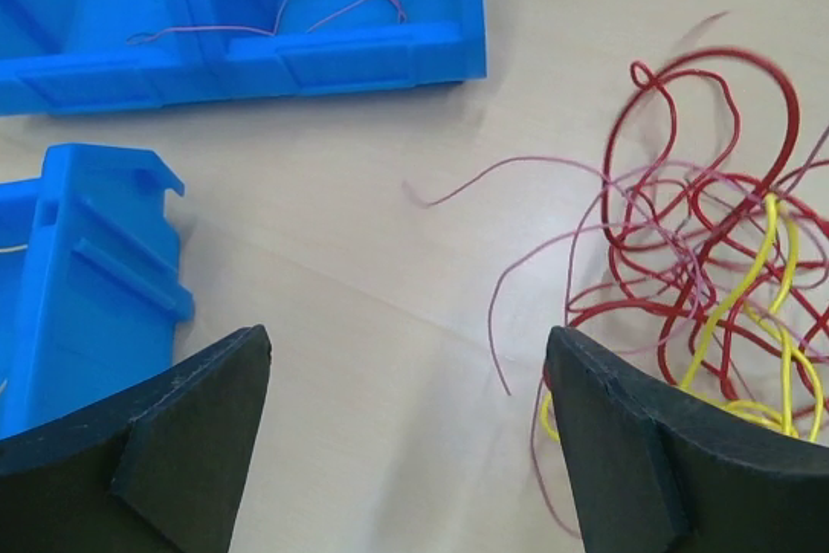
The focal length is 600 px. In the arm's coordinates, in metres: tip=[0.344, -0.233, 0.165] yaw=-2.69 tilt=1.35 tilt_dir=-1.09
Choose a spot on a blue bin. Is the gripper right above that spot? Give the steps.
Blue bin: at (78, 310)
Where the gripper would land: (460, 445)
Gap right in the picture ≈ -0.137 m
Gap up in the picture ≈ 0.036 m
Picture right, in the arm's axes = (cos(yaw), sin(yaw)) = (cos(-2.69), sin(-2.69)) = (-0.900, -0.436)
Picture up, in the arm's axes = (-sin(yaw), cos(yaw)) = (0.436, -0.900)
Move = gap right × picture right + gap up × picture up = -0.137 × (-0.900, -0.436) + 0.036 × (0.436, -0.900) = (0.139, 0.027) m
New position = tip + move = (0.344, -0.233) + (0.139, 0.027) = (0.483, -0.206) m
Distance to move = √(0.139² + 0.027²) = 0.142 m
Lined up (within 0.02 m)? 0.142 ≥ 0.02, so no
